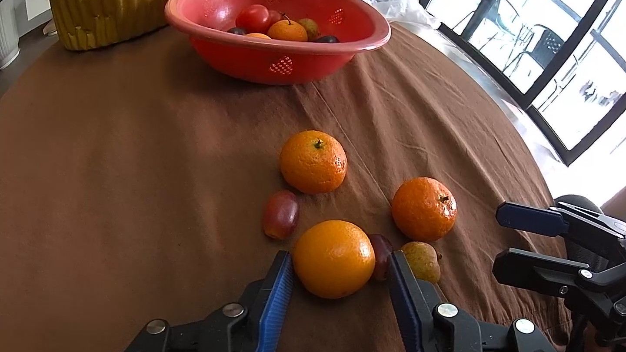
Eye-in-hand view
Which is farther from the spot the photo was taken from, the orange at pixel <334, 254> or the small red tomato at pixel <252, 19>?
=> small red tomato
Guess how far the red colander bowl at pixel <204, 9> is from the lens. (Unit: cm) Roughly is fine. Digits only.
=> 19
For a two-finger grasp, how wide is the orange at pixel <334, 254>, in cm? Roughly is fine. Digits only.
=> 3
